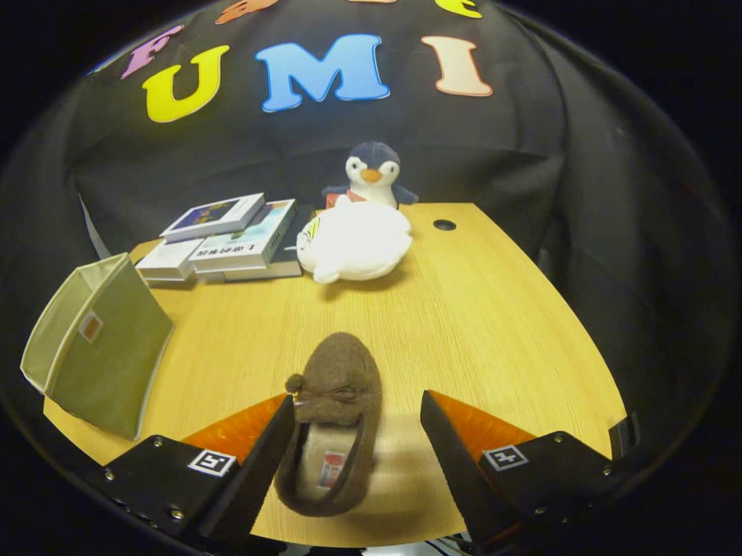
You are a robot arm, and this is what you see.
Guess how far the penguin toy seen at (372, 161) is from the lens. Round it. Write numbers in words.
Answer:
Forty-one centimetres
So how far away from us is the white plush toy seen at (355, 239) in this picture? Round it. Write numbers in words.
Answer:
Thirty-nine centimetres
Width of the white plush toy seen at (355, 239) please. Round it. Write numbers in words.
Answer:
Nineteen centimetres
